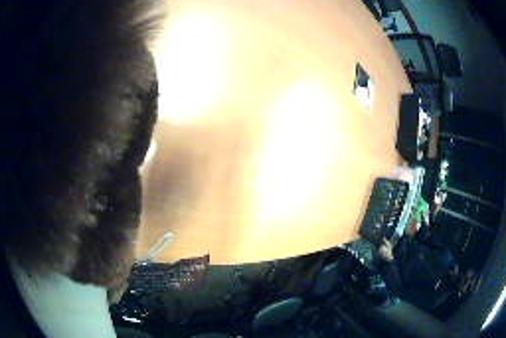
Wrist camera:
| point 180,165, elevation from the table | 0 mm. |
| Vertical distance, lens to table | 308 mm. |
